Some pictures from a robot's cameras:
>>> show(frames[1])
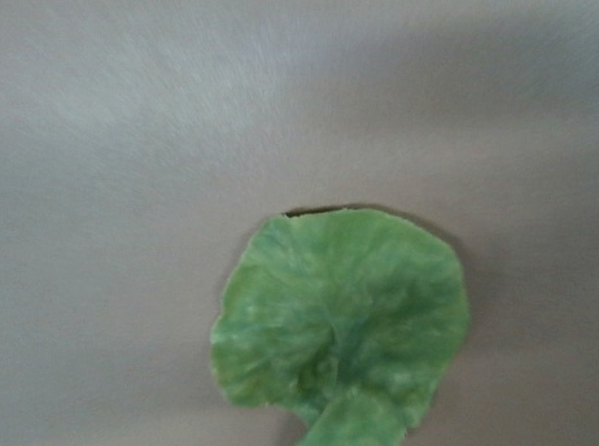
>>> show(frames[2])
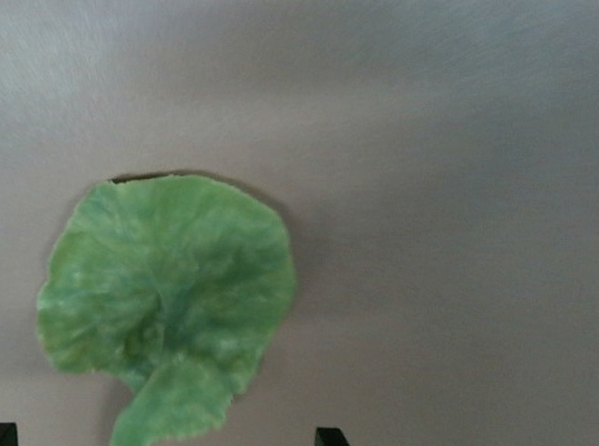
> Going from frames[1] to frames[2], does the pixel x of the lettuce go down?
yes
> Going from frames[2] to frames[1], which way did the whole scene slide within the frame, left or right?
right
